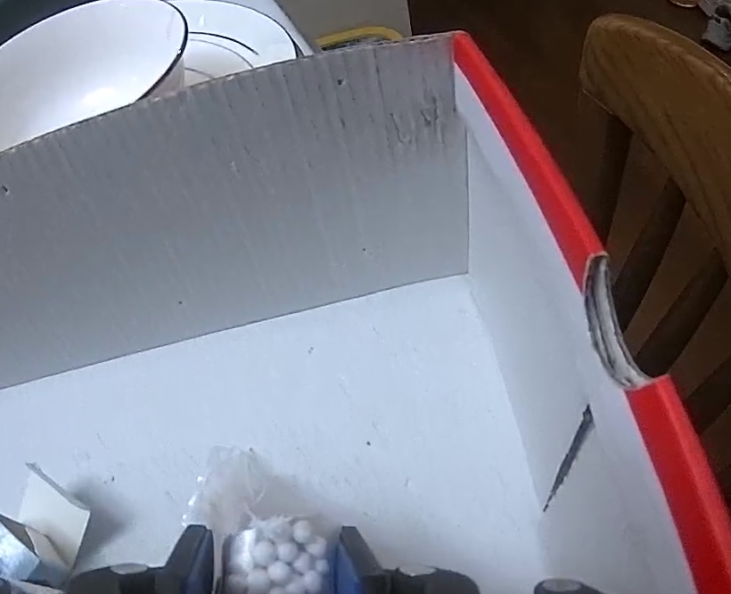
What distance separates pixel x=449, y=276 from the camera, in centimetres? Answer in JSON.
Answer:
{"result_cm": 25.6}
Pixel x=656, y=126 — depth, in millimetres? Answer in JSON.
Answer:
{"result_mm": 338}
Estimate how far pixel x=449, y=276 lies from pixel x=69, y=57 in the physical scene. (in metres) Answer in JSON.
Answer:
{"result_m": 0.194}
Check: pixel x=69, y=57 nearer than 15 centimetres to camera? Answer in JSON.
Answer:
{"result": false}
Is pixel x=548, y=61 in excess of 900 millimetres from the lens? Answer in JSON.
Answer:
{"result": true}
